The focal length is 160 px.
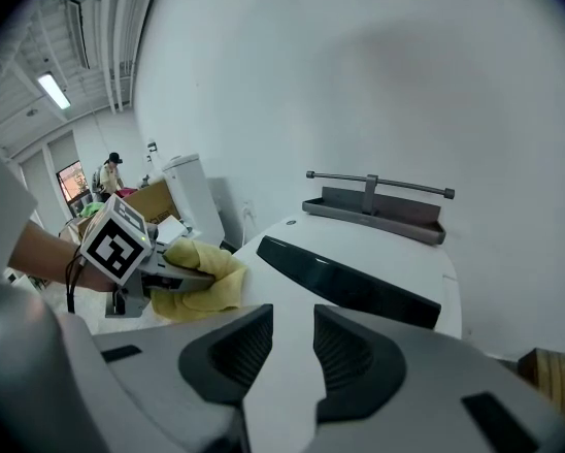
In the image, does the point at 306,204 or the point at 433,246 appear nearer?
the point at 433,246

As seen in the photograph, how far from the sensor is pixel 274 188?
54.0 centimetres

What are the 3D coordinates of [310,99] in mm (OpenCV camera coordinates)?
(66, -311, 315)

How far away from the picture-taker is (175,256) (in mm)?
217

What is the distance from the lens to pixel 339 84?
256 millimetres

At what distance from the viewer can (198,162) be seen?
1.992 feet

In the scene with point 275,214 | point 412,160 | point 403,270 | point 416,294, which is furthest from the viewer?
point 275,214

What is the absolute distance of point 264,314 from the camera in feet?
0.312

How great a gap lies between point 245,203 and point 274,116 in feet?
1.329

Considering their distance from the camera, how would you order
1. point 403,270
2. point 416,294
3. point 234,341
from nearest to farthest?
point 234,341, point 416,294, point 403,270

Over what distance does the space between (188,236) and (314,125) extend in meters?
0.689

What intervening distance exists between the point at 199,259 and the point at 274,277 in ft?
0.408

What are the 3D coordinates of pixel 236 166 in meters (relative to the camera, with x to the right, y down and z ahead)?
(-0.197, -0.254, 0.631)

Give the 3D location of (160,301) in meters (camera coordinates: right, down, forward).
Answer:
(-0.201, 0.122, 0.206)

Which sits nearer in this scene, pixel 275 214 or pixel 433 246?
pixel 433 246

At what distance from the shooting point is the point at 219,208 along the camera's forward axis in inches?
36.58

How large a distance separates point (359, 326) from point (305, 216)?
296mm

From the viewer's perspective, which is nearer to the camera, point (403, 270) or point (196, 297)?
point (403, 270)

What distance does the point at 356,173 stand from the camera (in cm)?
33.5

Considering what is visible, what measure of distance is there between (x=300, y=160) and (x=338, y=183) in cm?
12.9

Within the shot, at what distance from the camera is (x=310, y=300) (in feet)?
0.653

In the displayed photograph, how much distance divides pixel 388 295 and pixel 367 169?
0.273 metres

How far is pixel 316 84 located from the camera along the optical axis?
0.940ft
